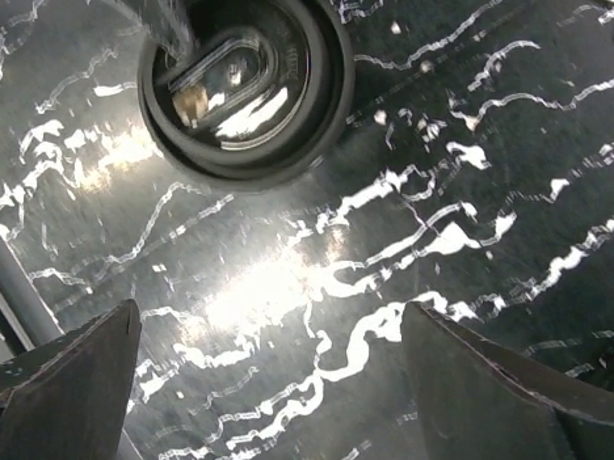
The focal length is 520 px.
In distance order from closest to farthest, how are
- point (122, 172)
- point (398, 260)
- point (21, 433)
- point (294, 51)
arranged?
point (21, 433)
point (294, 51)
point (398, 260)
point (122, 172)

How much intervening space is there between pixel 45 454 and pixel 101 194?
0.267 metres

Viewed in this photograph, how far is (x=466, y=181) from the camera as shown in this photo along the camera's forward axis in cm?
29.5

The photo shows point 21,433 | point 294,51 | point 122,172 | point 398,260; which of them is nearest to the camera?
point 21,433

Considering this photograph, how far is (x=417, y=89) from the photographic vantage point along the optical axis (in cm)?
29.3

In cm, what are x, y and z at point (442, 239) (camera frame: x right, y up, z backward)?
(7.7, -0.6, -30.0)

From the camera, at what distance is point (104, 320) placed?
0.122 m

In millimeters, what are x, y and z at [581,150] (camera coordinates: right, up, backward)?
(147, 43, -284)

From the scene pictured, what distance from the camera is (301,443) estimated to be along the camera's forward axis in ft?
1.073

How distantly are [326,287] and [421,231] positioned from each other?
66mm

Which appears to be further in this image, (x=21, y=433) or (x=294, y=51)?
(x=294, y=51)

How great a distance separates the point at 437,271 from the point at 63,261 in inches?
9.61

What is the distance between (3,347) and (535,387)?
37.5 cm

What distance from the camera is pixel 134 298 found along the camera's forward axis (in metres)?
0.334

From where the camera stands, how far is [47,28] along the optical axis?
323mm

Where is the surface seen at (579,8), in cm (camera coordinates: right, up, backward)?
(14.1, 11.5, -27.7)

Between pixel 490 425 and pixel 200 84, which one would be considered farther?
pixel 200 84

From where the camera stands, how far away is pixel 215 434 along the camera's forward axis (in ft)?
1.099

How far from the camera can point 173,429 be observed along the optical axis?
34.0cm

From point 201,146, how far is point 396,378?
0.194m

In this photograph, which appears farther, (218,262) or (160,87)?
(218,262)

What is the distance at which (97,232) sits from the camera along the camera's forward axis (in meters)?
0.333

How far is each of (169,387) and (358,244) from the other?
15.9 cm
